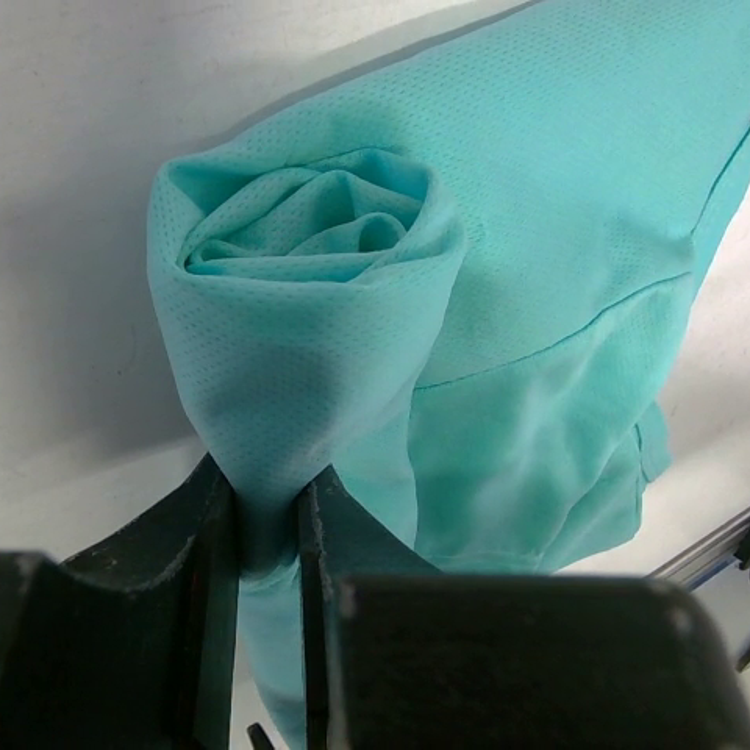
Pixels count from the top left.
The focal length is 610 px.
Measured sideways from the fingers, the position of the fabric at pixel (424,282) is 3.0 centimetres right.
Along the gripper's pointing direction, the fabric at pixel (424,282) lies ahead of the fingertips by 0.7 centimetres.
